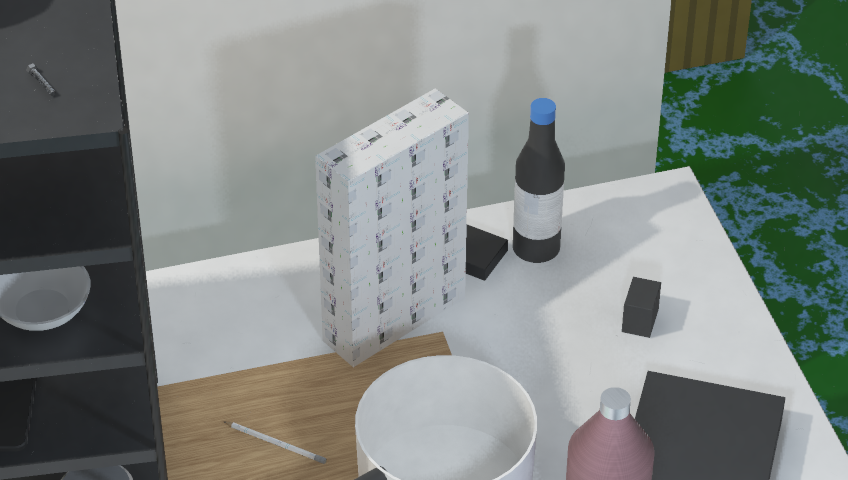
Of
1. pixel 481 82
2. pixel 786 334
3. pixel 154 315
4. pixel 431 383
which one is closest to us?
pixel 431 383

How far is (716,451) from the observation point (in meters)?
2.62

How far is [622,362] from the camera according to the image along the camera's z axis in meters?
2.78

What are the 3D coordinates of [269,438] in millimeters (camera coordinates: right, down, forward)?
(-178, 228, 2679)

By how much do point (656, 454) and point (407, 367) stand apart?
0.973 feet

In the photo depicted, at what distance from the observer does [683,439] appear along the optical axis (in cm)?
263.5

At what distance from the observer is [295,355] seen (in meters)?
2.78

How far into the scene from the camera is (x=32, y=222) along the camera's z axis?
2.28m

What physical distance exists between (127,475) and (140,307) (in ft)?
1.12

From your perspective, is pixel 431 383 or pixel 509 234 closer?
pixel 431 383

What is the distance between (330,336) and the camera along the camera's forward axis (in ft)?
9.11

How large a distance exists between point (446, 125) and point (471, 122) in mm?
430

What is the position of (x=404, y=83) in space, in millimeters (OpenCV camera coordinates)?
(-25, -200, 2980)

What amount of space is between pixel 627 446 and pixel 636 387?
42.1 centimetres

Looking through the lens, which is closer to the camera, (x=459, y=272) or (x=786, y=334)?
(x=459, y=272)

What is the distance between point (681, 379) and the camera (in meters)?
2.70

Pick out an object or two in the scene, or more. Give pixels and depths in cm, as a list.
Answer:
- block (641, 307): 277.5 cm
- bolt (38, 76): 219.3 cm

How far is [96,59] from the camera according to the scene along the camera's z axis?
2223 mm
